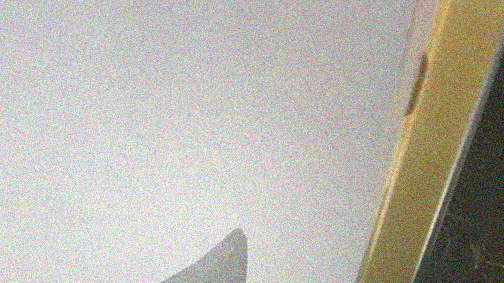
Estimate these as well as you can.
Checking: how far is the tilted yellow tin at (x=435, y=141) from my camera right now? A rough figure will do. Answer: 8 centimeters.
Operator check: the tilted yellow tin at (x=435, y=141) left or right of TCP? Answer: Right.
